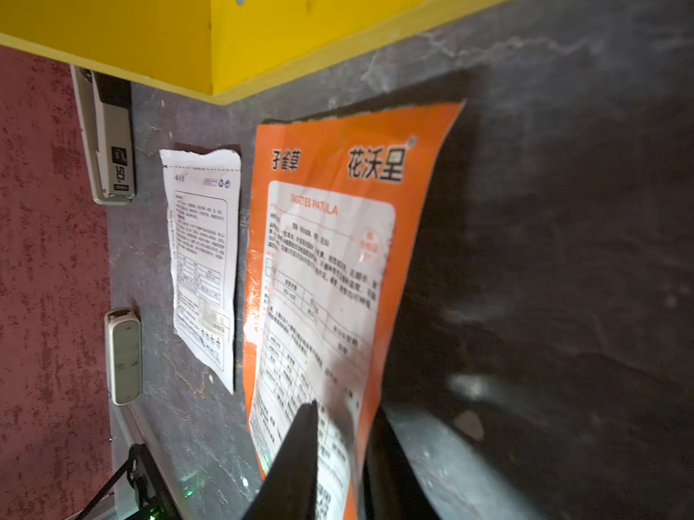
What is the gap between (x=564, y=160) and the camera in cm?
7.1

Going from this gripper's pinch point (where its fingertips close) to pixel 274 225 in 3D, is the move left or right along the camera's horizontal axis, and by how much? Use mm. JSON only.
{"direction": "left", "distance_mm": 32}

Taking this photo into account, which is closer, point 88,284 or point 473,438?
point 473,438

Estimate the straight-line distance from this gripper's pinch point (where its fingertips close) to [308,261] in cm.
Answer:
5.3

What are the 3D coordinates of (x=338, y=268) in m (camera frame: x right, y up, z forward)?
(-0.003, -0.003, 0.100)

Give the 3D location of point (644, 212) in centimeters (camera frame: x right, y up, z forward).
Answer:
(6.3, 0.9, 6.4)

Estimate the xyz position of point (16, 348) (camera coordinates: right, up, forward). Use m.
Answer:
(-0.488, -0.122, 0.411)

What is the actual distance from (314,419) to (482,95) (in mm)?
98

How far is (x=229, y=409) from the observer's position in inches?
8.00

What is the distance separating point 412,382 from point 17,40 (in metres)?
0.187

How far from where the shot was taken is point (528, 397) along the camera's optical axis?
8.2cm

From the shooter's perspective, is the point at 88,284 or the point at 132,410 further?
the point at 88,284

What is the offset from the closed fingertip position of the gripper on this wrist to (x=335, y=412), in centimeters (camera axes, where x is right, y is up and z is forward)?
(-0.1, 0.2, 0.1)

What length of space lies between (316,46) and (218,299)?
148 millimetres

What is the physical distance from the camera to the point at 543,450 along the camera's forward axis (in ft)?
0.267

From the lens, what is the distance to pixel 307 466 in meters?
0.071

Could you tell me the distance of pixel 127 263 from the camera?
351 millimetres

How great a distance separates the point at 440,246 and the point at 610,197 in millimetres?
40

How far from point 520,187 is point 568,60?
0.090 feet

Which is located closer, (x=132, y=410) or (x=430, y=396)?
(x=430, y=396)

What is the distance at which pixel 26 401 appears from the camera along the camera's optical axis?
43.4cm

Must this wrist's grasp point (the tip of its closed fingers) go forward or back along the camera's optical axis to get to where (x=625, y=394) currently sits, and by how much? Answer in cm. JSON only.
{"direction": "back", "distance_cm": 2.6}

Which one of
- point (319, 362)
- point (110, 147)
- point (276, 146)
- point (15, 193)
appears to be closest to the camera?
point (319, 362)

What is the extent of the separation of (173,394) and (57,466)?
439 mm

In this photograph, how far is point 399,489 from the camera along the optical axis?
6.4 cm

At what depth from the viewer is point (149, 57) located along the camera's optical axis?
13.2 cm

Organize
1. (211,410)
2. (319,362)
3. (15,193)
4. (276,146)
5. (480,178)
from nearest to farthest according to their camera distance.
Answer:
(480,178), (319,362), (276,146), (211,410), (15,193)
